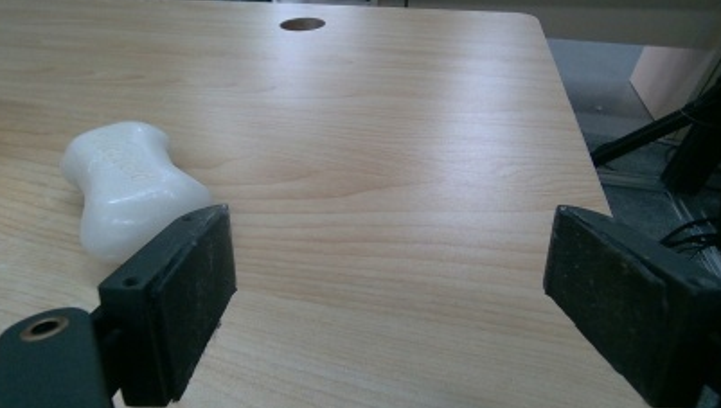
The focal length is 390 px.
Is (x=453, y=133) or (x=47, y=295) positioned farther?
(x=453, y=133)

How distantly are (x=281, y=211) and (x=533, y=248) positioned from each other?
11.5 cm

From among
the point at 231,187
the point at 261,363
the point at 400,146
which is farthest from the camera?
the point at 400,146

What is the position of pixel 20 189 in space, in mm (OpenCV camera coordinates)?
(-182, -8, 207)

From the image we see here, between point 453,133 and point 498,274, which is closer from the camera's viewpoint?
point 498,274

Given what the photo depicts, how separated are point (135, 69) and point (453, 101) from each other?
273 mm

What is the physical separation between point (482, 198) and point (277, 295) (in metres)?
0.108

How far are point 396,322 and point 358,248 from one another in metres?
0.039

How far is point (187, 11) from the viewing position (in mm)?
483

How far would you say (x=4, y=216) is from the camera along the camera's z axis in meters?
0.191

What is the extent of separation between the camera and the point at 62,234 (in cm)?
18.0

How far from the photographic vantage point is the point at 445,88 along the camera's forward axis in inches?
11.39

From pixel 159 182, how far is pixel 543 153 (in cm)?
19.8

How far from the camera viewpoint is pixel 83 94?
0.302m

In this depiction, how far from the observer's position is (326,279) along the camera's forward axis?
15.7 cm

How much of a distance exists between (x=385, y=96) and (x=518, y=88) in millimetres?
98

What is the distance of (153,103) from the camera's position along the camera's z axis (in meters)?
0.285

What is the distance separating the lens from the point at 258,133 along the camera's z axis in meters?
0.246

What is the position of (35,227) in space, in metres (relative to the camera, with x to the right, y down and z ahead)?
(-0.156, 0.011, 0.185)

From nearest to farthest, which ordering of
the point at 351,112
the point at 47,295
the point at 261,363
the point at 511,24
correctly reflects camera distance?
1. the point at 261,363
2. the point at 47,295
3. the point at 351,112
4. the point at 511,24

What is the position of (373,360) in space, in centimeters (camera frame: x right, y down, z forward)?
(0.4, 5.2, 13.0)

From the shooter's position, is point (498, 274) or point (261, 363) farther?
point (498, 274)

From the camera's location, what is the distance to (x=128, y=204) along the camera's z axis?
0.153 meters
